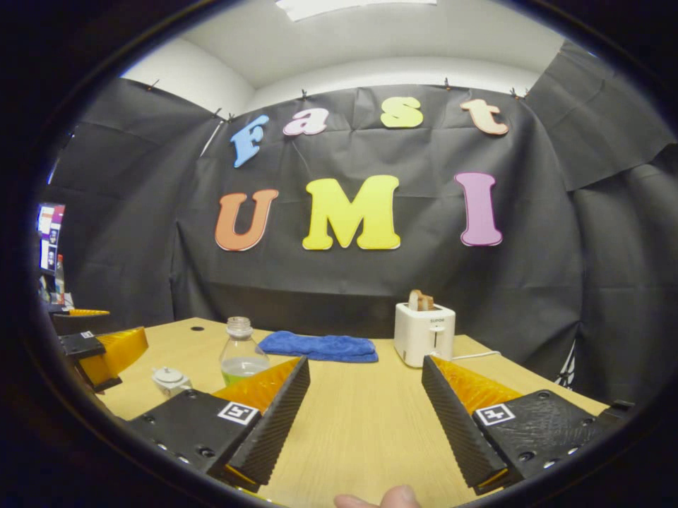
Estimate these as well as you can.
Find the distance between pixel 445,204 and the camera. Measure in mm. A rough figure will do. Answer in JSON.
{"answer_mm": 706}
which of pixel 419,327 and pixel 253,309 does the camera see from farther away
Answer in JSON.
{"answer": "pixel 253,309"}
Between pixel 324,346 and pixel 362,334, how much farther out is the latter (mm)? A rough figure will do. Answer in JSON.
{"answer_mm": 149}
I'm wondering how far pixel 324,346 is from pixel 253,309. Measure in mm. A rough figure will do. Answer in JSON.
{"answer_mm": 407}
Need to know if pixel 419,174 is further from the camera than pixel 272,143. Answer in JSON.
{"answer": false}
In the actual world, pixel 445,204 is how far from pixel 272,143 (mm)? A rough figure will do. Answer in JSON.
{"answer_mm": 966}
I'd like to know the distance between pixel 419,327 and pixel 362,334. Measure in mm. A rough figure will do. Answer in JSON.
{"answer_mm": 332}
